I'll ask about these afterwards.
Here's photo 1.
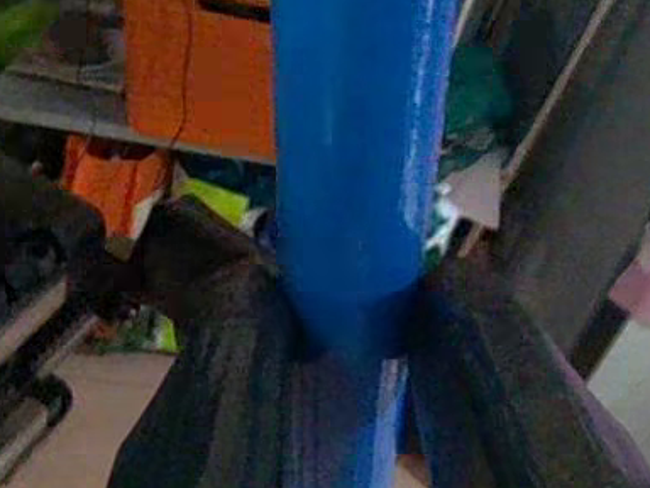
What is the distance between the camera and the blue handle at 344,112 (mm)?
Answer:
approx. 75 millimeters
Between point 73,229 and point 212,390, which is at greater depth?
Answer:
point 73,229
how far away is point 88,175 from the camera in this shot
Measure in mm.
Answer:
approx. 890 millimeters
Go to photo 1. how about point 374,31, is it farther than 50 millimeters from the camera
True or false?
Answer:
true
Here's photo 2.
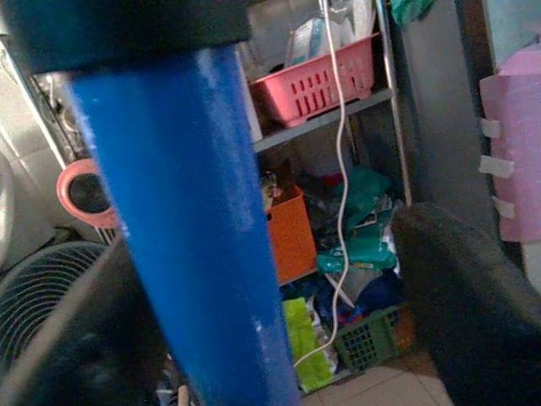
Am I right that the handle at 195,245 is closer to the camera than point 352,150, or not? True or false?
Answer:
true
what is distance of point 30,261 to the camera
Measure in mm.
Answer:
approx. 554 millimeters
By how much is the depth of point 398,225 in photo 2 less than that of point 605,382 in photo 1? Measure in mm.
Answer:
746 millimeters
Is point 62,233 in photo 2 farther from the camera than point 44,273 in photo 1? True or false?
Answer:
true
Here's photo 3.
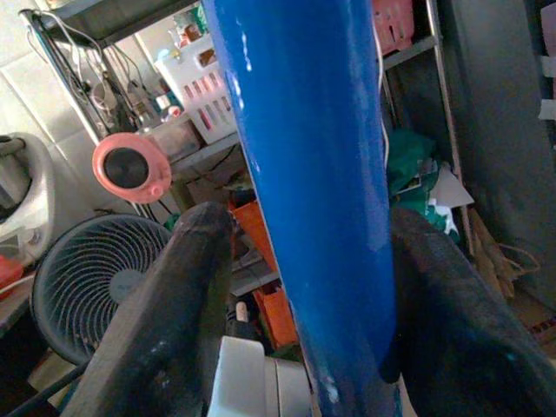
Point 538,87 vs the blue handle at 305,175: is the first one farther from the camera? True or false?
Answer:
true
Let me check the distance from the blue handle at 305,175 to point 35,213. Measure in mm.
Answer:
approx. 1042 millimeters
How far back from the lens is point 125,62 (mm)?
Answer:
approx. 1014 millimeters
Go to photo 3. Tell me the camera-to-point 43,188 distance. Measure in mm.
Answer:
approx. 908 millimeters
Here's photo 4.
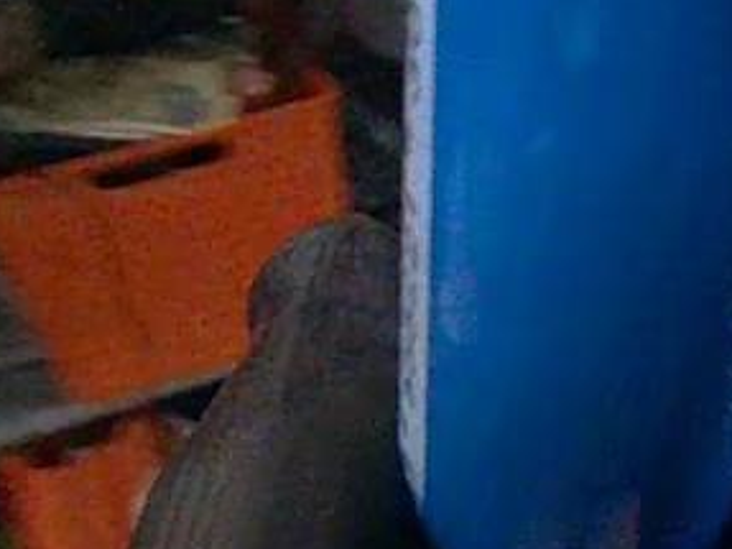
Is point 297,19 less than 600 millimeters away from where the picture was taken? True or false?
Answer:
false
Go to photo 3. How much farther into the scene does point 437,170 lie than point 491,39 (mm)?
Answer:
approx. 230 millimeters
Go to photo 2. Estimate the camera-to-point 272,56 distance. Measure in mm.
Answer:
approx. 1074 millimeters
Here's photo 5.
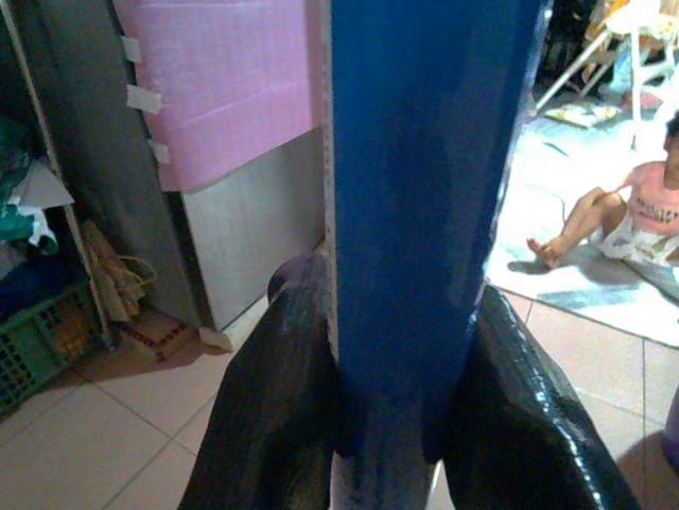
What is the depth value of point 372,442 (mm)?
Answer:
approx. 67 millimeters
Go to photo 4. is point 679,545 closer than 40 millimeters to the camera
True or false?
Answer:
false
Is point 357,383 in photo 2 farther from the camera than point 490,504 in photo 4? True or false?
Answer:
true
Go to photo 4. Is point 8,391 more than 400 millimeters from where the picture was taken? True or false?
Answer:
true
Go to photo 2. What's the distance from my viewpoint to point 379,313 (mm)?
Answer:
approx. 888 millimeters
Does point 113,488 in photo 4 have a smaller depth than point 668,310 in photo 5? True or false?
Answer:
true
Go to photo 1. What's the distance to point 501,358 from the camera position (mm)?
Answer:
approx. 72 millimeters
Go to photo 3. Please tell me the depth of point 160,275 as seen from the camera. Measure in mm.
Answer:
approx. 64 millimeters
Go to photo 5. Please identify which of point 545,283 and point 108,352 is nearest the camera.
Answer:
point 108,352
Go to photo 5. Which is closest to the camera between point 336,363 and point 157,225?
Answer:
point 336,363
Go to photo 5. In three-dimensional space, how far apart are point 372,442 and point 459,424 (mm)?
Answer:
approx. 14 millimeters
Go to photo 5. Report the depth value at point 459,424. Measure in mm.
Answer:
approx. 65 millimeters
